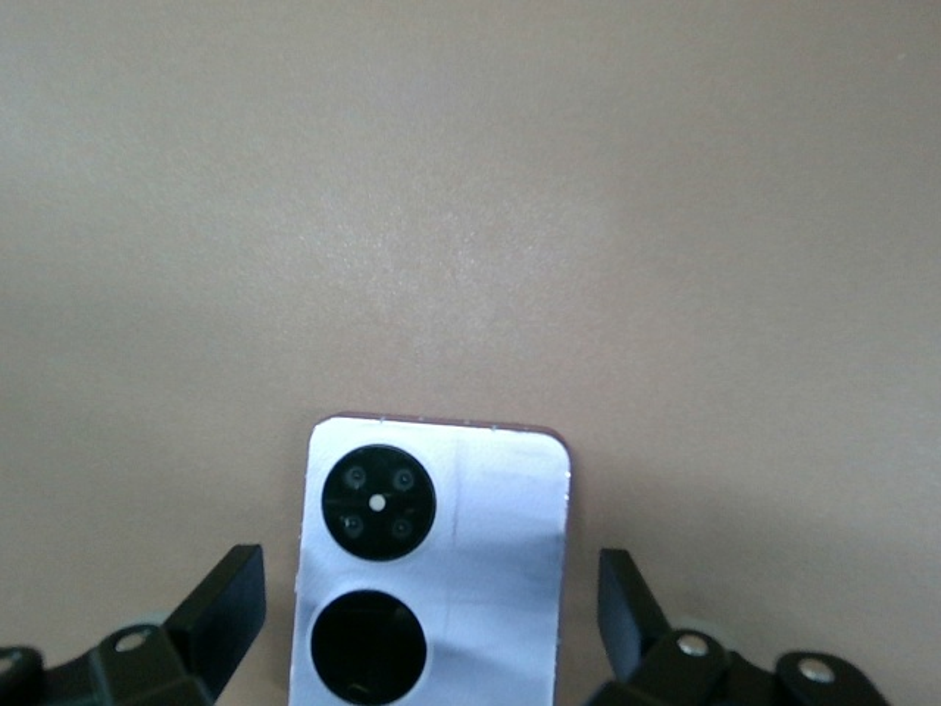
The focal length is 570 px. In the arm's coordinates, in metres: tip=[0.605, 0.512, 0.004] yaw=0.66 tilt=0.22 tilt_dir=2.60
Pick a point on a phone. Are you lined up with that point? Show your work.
Phone: at (433, 574)
Where the gripper would land: (436, 562)
Gap right in the image ≈ -0.001 m
Gap up in the image ≈ -0.002 m
Image right, in the arm's axes = (cos(yaw), sin(yaw)) = (cos(0.66), sin(0.66)) = (0.790, 0.613)
Image up, in the arm's axes = (-sin(yaw), cos(yaw)) = (-0.613, 0.790)
Move = gap right × image right + gap up × image up = -0.001 × (0.790, 0.613) + (-0.002) × (-0.613, 0.790) = (0.000, -0.002) m
Goal = tip + move = (0.605, 0.512) + (0.000, -0.002) = (0.605, 0.510) m
Distance to move = √(0.000² + (-0.002)²) = 0.002 m
Lined up (within 0.02 m)? 0.002 < 0.02, so yes
